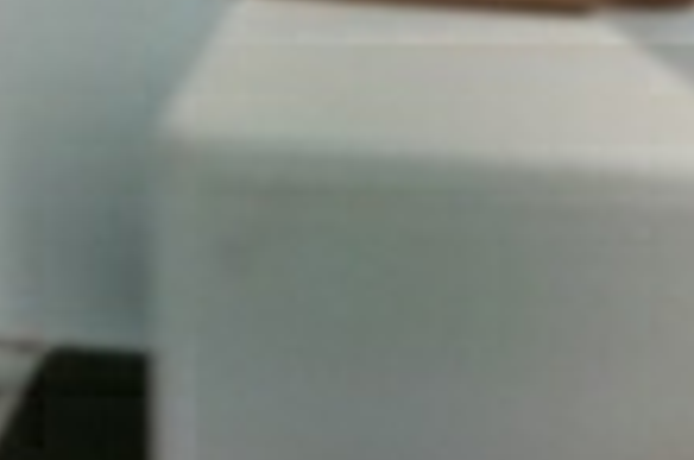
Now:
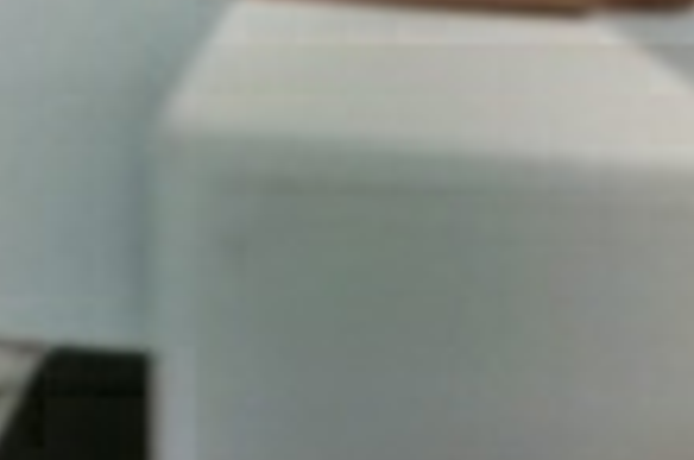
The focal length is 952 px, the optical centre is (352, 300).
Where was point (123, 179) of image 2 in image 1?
[29, 64]
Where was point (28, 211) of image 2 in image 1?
out of view
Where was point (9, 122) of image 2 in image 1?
out of view
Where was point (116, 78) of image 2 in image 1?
out of view
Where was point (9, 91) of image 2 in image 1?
out of view
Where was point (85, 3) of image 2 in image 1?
out of view
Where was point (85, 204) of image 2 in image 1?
out of view
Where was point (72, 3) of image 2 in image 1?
out of view
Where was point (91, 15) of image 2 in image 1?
out of view
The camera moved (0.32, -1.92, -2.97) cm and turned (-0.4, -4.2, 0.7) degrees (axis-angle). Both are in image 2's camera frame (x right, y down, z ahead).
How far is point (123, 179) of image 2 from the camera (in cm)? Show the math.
Same point in image 1: (29, 64)
Lens distortion: small
Without the rotation = (29, 64) rotated by (0.4, 4.2, -0.7) degrees = (102, 66)
Parallax in y = 66 - 179 = -113 px
Pixels from centre = 66 - 300 = -234 px
Depth = (focal length · move down - pixels from centre · move ahead) / parallax = (952 · (-1.92) - (-234) · (-2.97)) / (-113) = (-1827.84 - 694.98) / (-113) = -2522.82 / (-113) = 22.3 cm
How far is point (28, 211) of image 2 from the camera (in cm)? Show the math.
Same point in image 1: out of view, so can't triangulate
Depth by eye ≈ 22.8 cm
